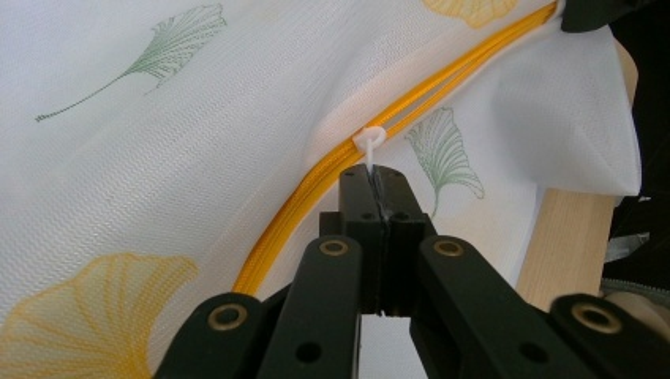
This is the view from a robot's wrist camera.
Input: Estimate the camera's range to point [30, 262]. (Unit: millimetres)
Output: 94
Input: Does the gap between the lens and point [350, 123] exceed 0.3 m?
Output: no
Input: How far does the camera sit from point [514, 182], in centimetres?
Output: 18.7
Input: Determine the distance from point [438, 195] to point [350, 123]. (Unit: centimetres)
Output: 6.2
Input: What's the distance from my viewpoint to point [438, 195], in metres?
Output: 0.158
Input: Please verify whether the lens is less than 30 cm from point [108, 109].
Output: yes
